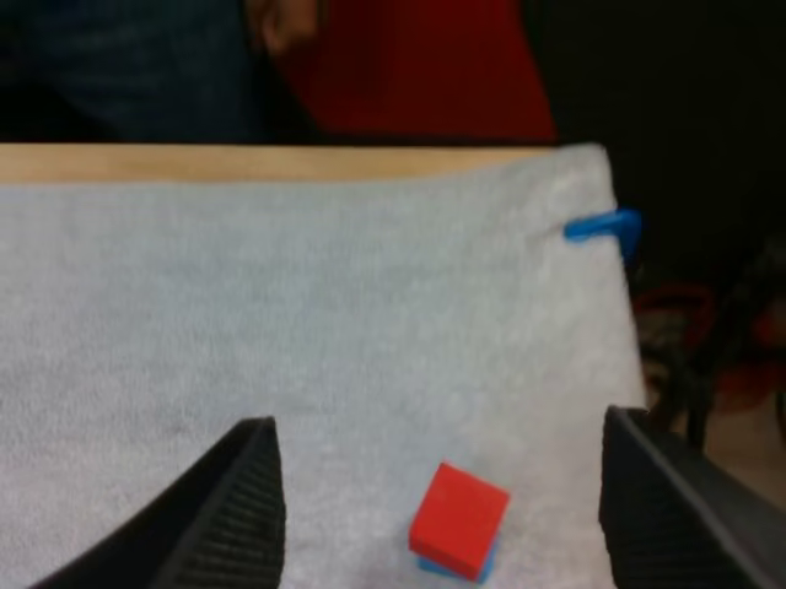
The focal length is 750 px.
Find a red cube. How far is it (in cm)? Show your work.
Location: (458, 518)
Edge pixels: (439, 564), (478, 479)
Span in the image = √((478 − 439)² + (564 − 479)²) = 94 px
Physical span ≈ 4.8 cm
Distance from the camera = focal length × physical span / span in the image = 750 × 4.8 / 94 = 38.3 cm
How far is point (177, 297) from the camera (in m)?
0.520
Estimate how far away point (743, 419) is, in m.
1.188
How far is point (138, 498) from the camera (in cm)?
45.1
